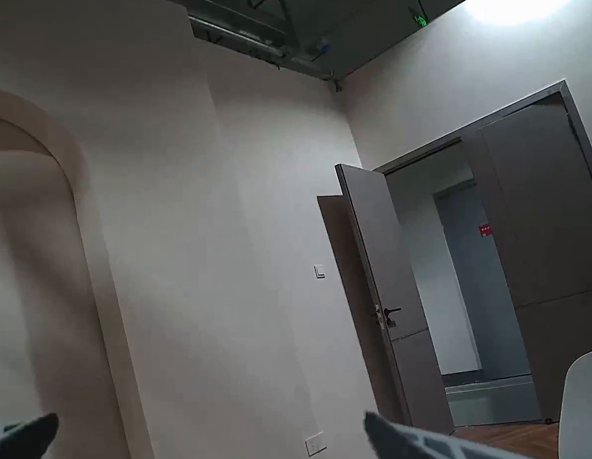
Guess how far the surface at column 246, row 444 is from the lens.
Estimated at 79.7 in.
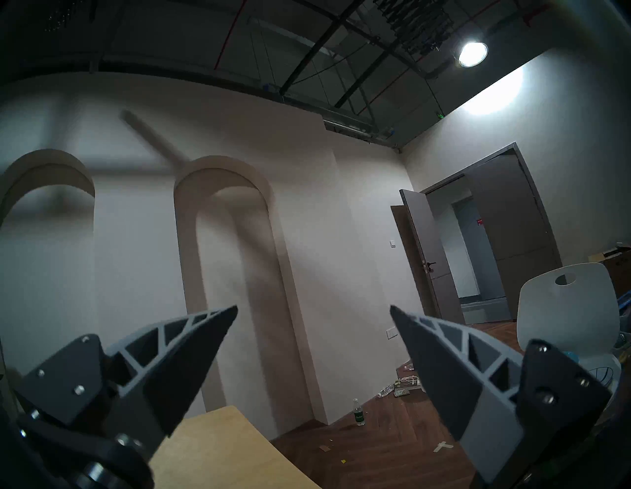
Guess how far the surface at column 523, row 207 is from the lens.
Estimated at 100.7 in.
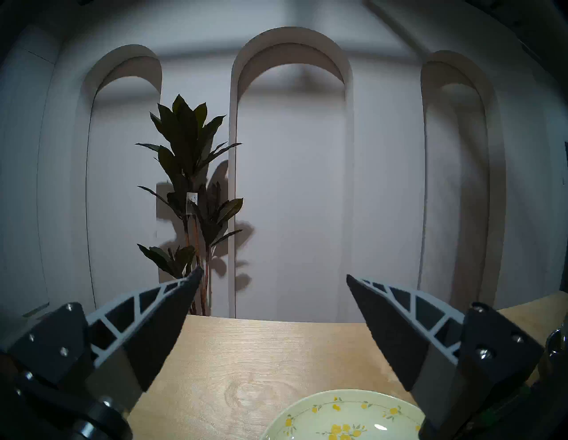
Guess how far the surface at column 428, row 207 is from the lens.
Estimated at 60.6 in.
